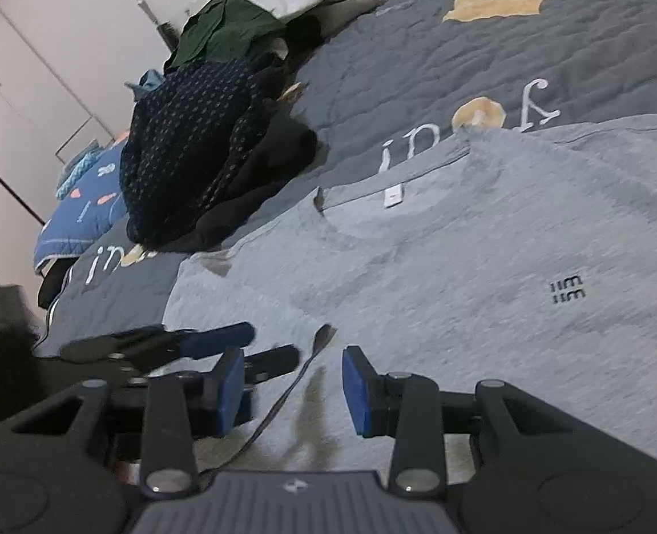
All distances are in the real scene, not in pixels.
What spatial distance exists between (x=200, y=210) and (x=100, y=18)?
193.8 cm

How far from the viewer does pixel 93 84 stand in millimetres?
2007

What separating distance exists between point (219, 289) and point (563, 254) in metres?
0.29

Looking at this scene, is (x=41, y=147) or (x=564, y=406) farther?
(x=41, y=147)

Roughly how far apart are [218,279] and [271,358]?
6.49 inches

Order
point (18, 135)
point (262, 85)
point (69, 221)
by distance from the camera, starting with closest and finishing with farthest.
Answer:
1. point (262, 85)
2. point (69, 221)
3. point (18, 135)

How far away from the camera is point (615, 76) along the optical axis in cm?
31.0

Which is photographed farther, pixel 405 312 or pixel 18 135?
pixel 18 135

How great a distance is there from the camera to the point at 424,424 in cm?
7.5

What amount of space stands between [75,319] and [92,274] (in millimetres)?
101

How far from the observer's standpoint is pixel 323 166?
1.630 feet

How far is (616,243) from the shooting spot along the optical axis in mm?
218

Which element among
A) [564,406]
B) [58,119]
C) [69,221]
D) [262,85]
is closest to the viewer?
[564,406]

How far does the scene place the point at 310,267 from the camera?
37.0 cm

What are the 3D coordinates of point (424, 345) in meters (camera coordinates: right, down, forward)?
(0.060, 0.049, 0.259)

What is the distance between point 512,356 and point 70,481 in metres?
0.22

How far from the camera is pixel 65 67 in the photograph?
1.93 meters

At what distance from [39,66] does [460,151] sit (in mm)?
2574

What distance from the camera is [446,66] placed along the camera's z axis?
510 mm

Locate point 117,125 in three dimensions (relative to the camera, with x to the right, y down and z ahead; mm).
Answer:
(-1251, -845, 2216)

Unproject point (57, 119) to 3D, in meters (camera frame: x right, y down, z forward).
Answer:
(-1.532, -0.844, 1.956)

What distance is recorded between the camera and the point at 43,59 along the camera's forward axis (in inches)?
74.00

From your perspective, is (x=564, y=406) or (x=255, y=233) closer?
(x=564, y=406)
